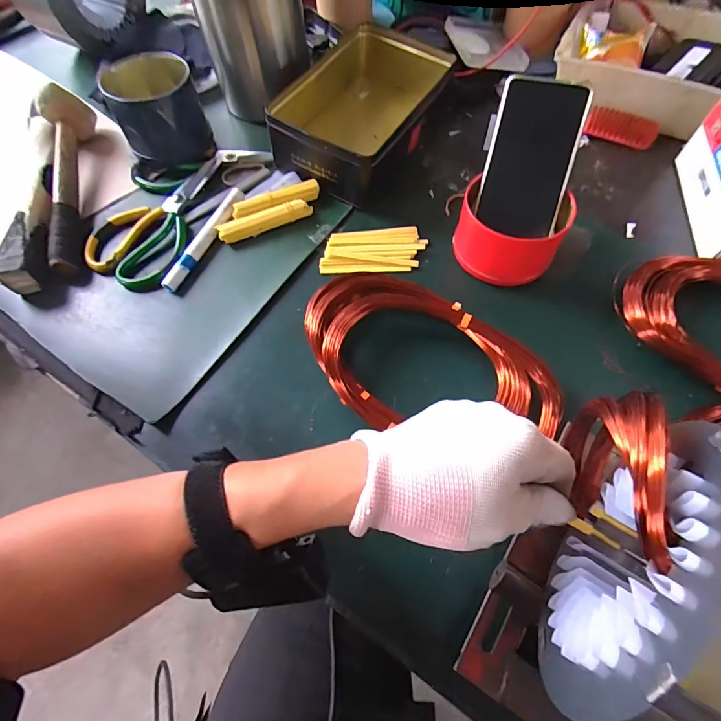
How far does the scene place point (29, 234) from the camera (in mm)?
442

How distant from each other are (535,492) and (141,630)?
1061 millimetres

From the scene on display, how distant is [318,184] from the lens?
0.475m

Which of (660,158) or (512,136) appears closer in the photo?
(512,136)

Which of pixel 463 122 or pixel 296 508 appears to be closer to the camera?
pixel 296 508

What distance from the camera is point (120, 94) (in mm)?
486

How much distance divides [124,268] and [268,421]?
0.802 ft

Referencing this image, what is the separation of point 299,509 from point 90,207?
49.5 centimetres

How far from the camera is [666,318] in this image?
0.383 meters

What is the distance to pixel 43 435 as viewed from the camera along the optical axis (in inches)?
51.49

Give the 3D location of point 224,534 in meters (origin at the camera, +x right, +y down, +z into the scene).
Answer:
(-0.072, 0.092, 0.217)

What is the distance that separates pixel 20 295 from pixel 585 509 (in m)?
0.556

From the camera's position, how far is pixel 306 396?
376 millimetres

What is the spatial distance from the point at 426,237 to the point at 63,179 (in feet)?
1.389

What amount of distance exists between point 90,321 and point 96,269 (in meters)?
0.064

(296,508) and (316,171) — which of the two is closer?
(296,508)

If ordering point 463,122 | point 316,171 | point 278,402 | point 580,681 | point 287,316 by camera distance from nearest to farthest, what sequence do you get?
point 580,681 → point 278,402 → point 287,316 → point 316,171 → point 463,122

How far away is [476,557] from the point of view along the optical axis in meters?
0.316

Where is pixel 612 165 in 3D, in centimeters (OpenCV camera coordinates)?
(31.1, -24.1, 50.7)

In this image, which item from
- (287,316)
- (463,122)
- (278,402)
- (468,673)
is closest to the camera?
(468,673)

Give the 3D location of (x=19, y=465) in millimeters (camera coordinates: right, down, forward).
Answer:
(-1078, 333, 1300)

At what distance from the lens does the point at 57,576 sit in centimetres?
20.9

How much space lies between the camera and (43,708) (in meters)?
0.837
